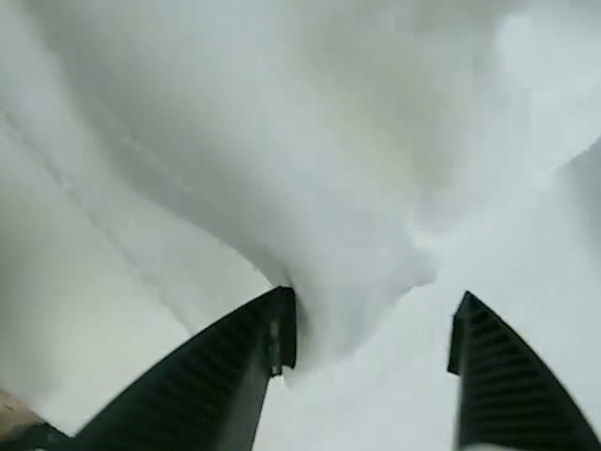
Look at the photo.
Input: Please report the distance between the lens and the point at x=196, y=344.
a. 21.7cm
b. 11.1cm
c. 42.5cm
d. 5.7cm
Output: b
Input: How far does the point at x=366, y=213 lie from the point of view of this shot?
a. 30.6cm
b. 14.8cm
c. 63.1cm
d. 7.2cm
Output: b
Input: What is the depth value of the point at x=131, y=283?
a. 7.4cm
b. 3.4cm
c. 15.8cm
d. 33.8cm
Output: c
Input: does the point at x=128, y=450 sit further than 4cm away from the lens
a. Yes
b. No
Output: a
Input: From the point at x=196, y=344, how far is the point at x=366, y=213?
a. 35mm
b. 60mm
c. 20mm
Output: b
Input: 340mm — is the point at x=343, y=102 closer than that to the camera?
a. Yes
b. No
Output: a
